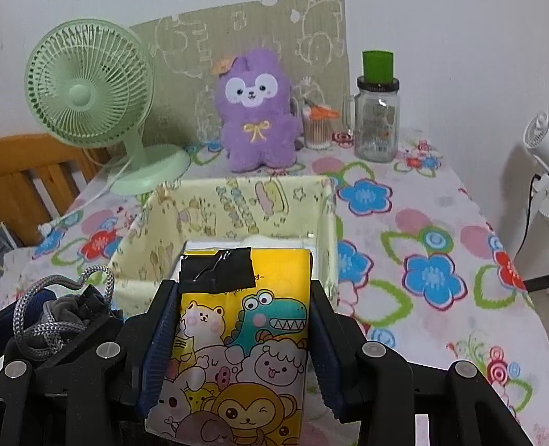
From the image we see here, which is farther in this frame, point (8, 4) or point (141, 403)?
point (8, 4)

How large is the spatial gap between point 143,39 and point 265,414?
654mm

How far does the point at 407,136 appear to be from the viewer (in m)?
0.598

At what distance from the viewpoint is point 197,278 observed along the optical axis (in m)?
0.113

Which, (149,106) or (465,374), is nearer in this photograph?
(465,374)

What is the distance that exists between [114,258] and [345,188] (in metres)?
0.345

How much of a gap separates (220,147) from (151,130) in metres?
0.168

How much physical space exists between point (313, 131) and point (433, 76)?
294mm

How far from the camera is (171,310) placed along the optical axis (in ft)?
0.325

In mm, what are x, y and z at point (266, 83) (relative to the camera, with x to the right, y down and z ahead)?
(-10, -237, 509)

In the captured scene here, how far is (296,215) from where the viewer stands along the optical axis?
13.99 inches

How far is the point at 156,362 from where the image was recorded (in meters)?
0.079

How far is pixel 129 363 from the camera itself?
0.070 meters

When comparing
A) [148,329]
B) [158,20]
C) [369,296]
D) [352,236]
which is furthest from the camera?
[158,20]

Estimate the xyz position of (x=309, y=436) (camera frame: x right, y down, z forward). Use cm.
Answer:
(3.3, 17.5, 21.8)

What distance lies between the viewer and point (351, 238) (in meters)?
0.394

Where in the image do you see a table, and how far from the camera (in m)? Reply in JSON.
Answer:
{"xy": [424, 227], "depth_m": 0.395}

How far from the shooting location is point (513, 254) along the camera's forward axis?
0.858 meters
